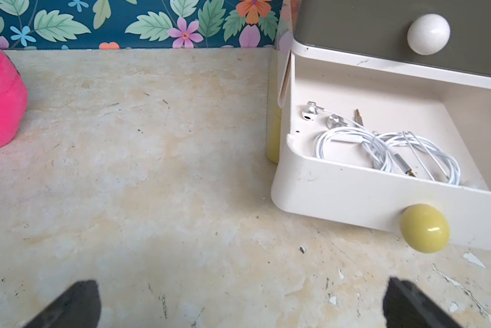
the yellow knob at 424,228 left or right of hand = right
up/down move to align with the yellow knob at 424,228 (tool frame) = down by 0.055 m
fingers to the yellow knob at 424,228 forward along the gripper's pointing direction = 0.082 m
